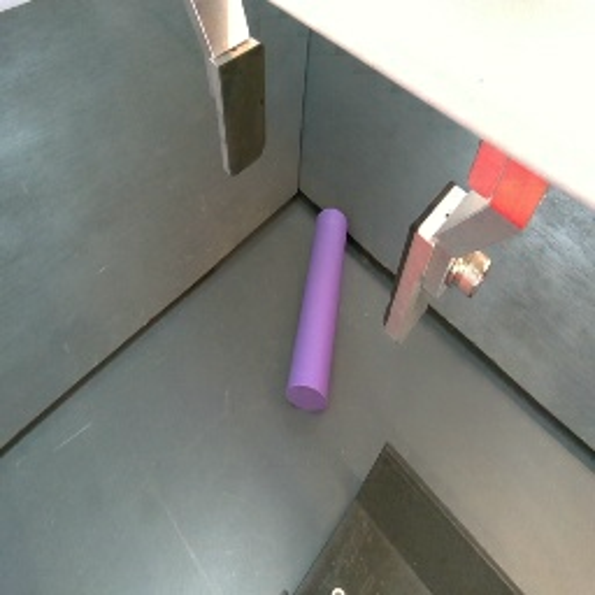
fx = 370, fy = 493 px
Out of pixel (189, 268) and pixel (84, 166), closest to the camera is pixel (84, 166).
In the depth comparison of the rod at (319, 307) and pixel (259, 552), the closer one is pixel (259, 552).
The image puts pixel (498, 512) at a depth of 26 centimeters.
